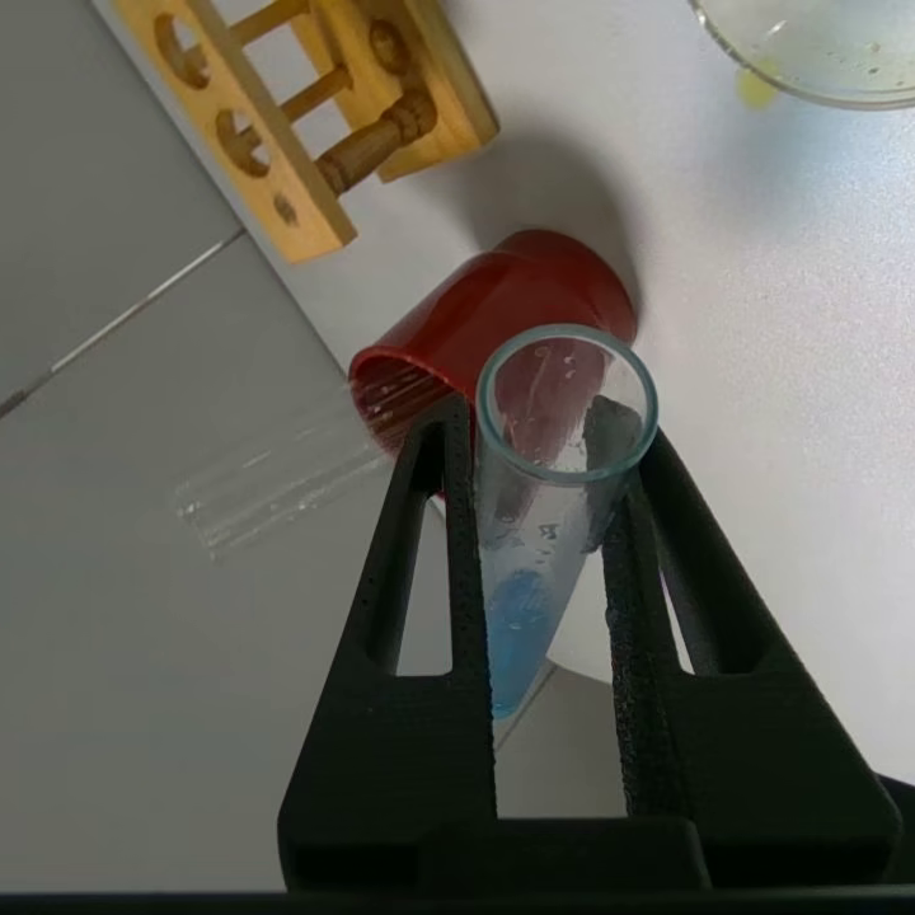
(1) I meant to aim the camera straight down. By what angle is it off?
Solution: 63 degrees
